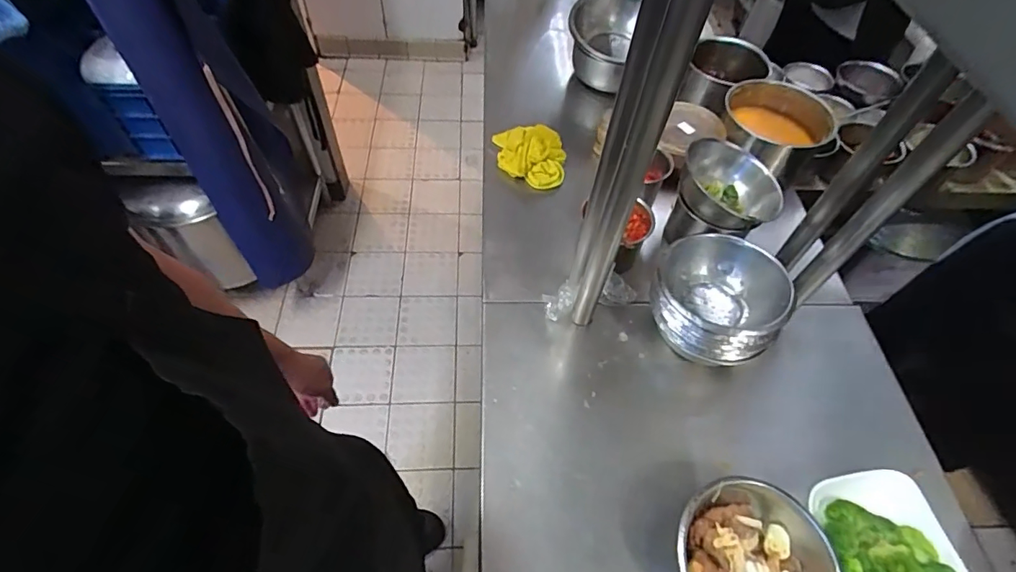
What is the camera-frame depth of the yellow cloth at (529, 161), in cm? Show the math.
Edge pixels: (496, 157), (566, 157)
Physical span parallel to the image plane ≈ 13.1 cm
Span in pixels = 566 − 496 = 70 px
Focal length ≈ 480 px
Depth = focal length × physical span ÷ span in pixels = 480 × 13.1 ÷ 70 = 89.8 cm
